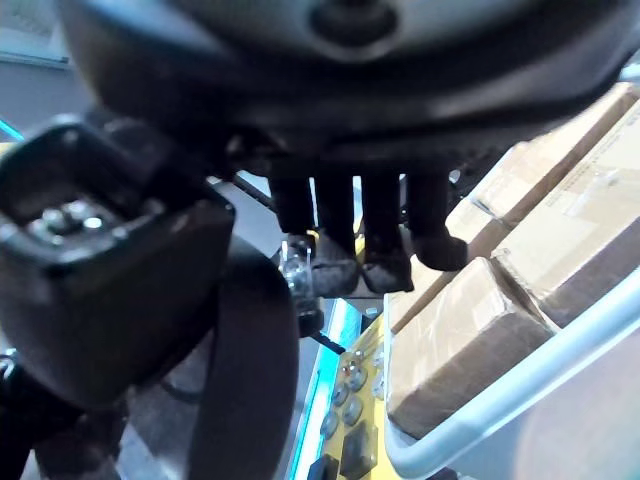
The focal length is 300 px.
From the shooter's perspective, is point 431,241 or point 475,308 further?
point 475,308

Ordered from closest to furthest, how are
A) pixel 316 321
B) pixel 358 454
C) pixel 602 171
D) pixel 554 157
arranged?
1. pixel 316 321
2. pixel 602 171
3. pixel 554 157
4. pixel 358 454

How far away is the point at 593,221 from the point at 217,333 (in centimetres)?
38.6

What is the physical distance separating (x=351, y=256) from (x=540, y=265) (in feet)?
1.062

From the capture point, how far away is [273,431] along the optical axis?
7.2 centimetres

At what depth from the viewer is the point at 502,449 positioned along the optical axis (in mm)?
287

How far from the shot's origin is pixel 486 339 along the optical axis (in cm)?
32.9

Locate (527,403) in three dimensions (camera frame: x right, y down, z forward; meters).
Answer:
(0.182, 0.140, 0.271)

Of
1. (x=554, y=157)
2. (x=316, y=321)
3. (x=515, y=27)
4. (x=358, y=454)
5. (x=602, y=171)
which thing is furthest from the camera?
(x=358, y=454)

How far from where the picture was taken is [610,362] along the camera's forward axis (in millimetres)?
239

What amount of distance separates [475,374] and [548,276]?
0.131 m

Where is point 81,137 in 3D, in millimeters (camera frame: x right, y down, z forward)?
(-37, -17, 45)

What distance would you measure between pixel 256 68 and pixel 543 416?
1.136ft

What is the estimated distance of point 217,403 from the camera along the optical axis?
61 millimetres

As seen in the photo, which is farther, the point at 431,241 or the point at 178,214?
the point at 431,241

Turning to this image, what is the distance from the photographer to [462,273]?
44.3cm

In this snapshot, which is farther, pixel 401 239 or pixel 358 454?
pixel 358 454

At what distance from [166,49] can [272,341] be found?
0.061m

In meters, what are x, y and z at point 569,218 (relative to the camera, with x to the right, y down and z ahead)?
(0.274, -0.032, 0.337)

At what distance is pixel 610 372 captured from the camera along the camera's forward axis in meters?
0.240

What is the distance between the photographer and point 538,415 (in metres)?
0.266

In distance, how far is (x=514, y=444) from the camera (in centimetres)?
28.1

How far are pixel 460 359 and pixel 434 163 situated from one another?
338 millimetres
